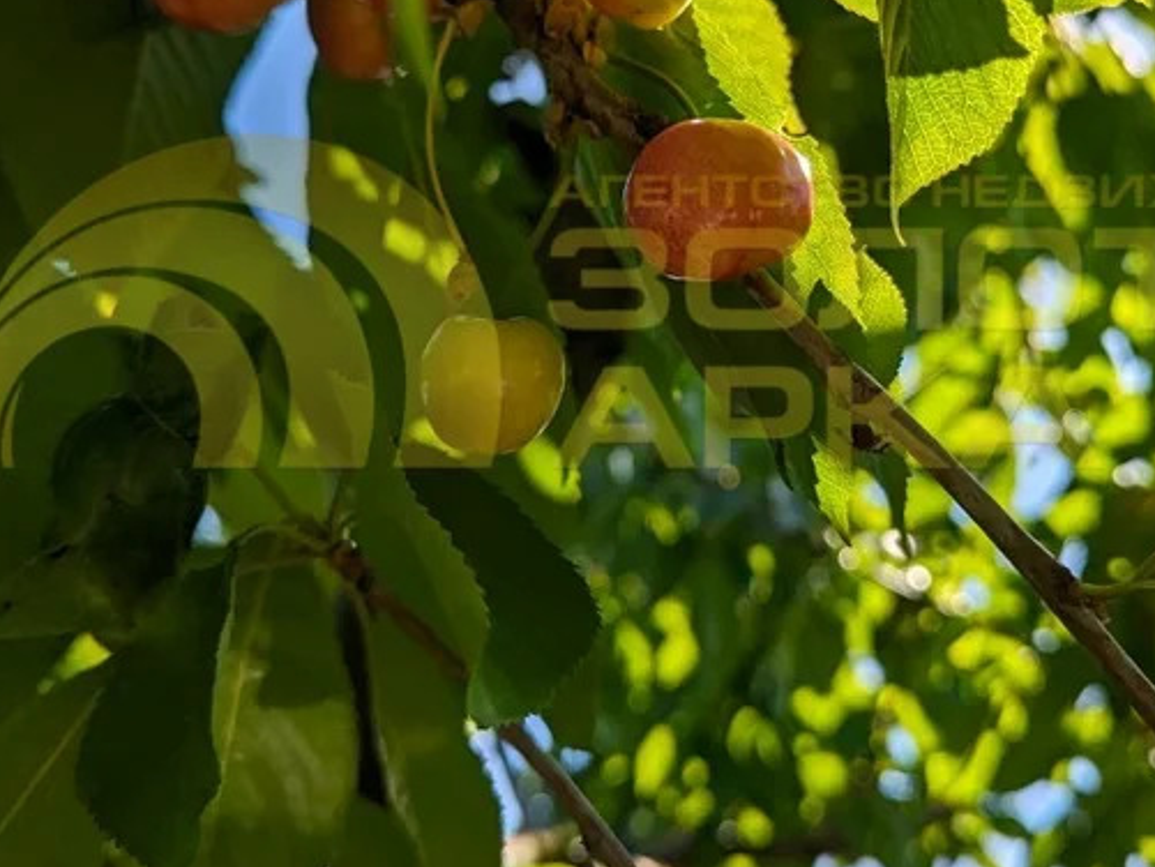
Input: Width across the unripe green cherry at (492, 383), please. Answer in centimeters. Reply in plain English.
Output: Around 1.8 cm, I'd say.
Input: Can you estimate how wide the red cherry at (718, 199) actually is in centimeters? Reply in plain English.
Output: Just about 2.0 cm.
Input: what's the real distance the unripe green cherry at (492, 383) to the red cherry at (718, 199)
Answer in centimeters. Reply in plain English.
Output: My estimate is 4.2 cm.
